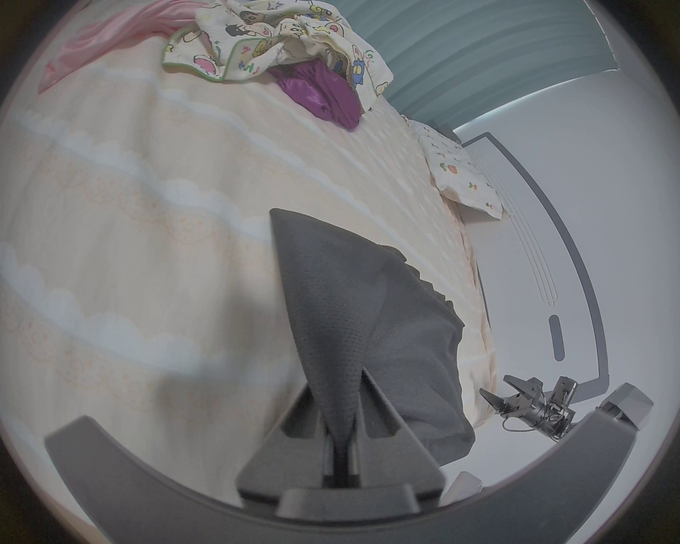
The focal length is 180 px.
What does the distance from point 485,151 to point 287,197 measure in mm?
1322

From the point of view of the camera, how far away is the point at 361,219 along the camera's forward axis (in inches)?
7.27

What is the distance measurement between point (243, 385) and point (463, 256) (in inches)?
29.18

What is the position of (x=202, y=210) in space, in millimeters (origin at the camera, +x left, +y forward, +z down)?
(74, 82, -33)

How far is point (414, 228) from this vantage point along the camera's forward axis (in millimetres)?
292

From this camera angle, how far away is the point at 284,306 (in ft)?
0.330

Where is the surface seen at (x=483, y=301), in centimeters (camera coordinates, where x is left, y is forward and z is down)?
(-57.5, 61.1, 11.8)

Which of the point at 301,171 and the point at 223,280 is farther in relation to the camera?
the point at 301,171

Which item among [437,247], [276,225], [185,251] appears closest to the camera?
[185,251]

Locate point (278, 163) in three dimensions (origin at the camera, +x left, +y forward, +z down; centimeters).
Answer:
(4.8, 12.8, -8.5)

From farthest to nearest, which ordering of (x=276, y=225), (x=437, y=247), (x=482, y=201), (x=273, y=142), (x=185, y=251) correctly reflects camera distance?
(x=482, y=201) → (x=437, y=247) → (x=273, y=142) → (x=276, y=225) → (x=185, y=251)

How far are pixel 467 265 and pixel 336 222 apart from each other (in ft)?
2.187

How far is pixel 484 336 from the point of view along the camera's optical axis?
521 millimetres

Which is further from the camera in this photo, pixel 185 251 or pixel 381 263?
pixel 381 263

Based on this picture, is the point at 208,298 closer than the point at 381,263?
Yes

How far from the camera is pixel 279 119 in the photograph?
0.464 feet

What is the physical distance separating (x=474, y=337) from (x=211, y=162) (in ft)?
2.064

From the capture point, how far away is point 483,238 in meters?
0.692

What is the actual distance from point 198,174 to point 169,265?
0.057m

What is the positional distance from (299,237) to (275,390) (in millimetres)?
84

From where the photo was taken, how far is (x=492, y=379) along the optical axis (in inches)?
17.87

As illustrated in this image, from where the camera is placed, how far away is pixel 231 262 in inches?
3.46

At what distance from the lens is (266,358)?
8.6cm
